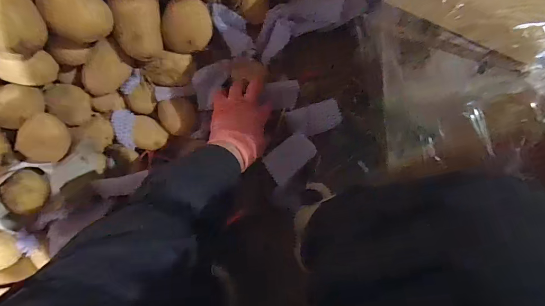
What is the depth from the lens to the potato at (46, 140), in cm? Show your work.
Opposite edges: (15, 138), (72, 138)
Real size across the line of sight ≈ 8.5 cm
Size in pixels = 72 − 15 = 57 px
Focal length ≈ 330 px
Distance from the camera = focal length × real size ÷ size in pixels = 330 × 8.5 ÷ 57 = 49.2 cm
